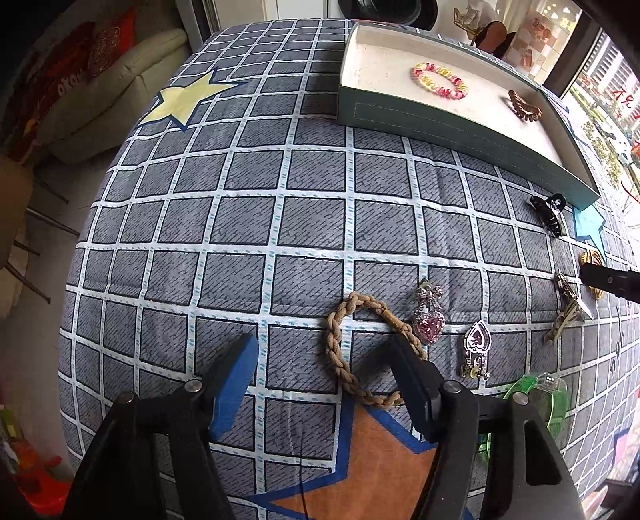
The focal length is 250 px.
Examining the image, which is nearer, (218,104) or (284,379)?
(284,379)

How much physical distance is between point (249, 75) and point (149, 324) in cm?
25.3

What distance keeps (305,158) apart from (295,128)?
0.034 metres

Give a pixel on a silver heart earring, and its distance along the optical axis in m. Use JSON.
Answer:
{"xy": [478, 340], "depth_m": 0.119}

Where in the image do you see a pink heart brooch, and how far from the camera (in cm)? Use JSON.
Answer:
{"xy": [429, 326], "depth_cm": 12.3}

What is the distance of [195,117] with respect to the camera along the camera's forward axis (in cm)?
17.3

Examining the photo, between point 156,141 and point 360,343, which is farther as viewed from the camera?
point 156,141

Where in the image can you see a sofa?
(120,100)

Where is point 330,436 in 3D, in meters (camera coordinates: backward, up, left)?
(-0.108, -0.084, -0.004)

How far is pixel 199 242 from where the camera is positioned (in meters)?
0.137

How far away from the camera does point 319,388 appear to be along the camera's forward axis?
4.54 inches

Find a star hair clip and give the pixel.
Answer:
[568, 308]

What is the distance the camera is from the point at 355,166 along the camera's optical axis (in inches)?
6.00

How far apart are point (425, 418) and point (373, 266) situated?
0.278 ft

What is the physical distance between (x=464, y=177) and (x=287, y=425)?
19.8cm

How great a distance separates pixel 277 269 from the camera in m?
0.132

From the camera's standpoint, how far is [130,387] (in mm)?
111

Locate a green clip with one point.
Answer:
(540, 396)

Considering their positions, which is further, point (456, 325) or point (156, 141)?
point (156, 141)

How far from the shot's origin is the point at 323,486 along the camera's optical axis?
0.099 metres

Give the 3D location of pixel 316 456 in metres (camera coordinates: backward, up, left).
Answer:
(-0.104, -0.096, 0.003)

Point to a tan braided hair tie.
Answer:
(336,353)

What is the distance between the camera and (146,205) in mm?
146
